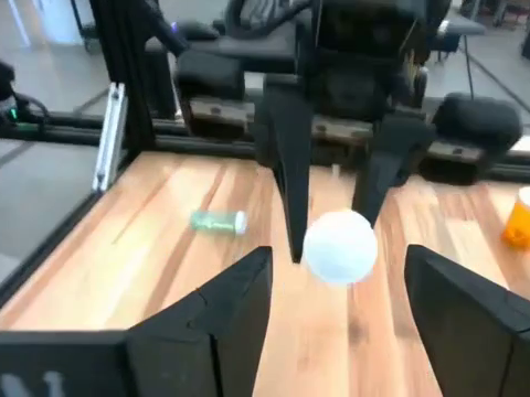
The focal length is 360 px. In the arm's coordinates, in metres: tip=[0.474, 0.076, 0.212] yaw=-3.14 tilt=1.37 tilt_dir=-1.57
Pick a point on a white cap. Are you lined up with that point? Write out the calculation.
White cap: at (338, 247)
Spot straight below the gripper: below the picture
Error right in the picture: about 0.000 m
Error up in the picture: about 0.012 m
Picture right, in the arm's axes = (cos(yaw), sin(yaw)) = (cos(-3.14), sin(-3.14)) = (-1.000, -0.002)
Picture up, in the arm's axes = (-sin(yaw), cos(yaw)) = (0.002, -1.000)
Move = error right * picture right + error up * picture up = 0.000 * (-1.000, -0.002) + 0.012 * (0.002, -1.000) = (0.000, -0.012) m
Goal = tip + move = (0.474, 0.076) + (0.000, -0.012) = (0.474, 0.064) m
Distance to move = sqrt(0.000^2 + (-0.012)^2) = 0.012 m
Lined up (within 0.02 m)? 0.012 < 0.02, so yes
